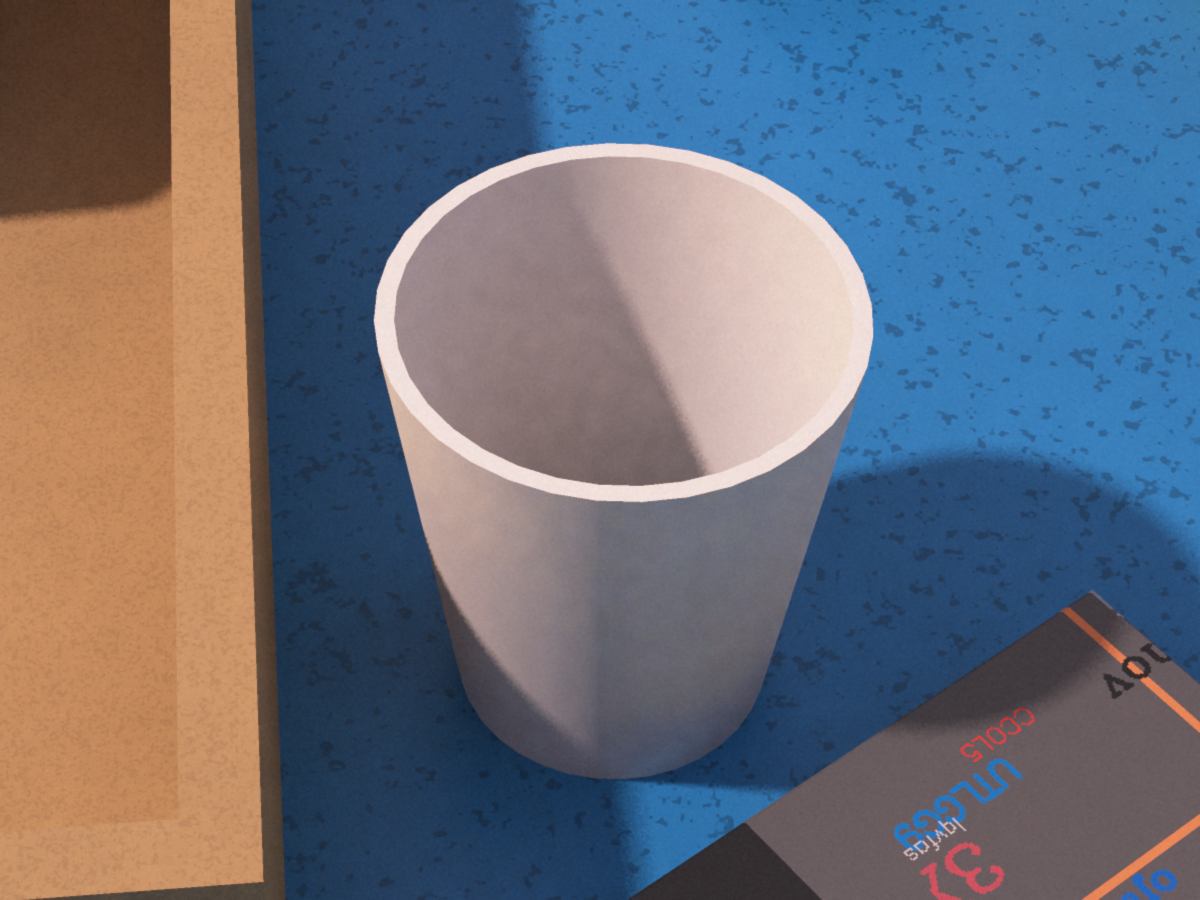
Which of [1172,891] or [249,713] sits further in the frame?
[1172,891]

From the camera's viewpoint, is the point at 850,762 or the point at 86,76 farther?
the point at 86,76

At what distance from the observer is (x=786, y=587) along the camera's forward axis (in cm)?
48.2

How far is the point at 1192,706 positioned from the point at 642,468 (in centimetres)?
10.3

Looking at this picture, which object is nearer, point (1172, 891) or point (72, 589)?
point (1172, 891)

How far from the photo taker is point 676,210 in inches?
19.19

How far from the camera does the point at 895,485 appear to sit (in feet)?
1.80

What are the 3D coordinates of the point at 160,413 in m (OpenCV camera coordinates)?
(-0.081, -0.007, 0.553)

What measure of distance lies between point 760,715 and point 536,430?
6.2cm

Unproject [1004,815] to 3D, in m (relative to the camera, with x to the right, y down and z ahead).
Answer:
(0.063, 0.057, 0.472)

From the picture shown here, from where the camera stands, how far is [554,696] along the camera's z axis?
48.4 centimetres

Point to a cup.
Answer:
(622, 382)

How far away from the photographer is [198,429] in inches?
17.88

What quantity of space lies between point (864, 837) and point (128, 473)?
0.16 metres

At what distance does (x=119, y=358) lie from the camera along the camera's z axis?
0.56 meters

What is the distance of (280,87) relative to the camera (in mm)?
618

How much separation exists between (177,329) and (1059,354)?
18.5 centimetres

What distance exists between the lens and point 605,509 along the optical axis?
0.44 meters
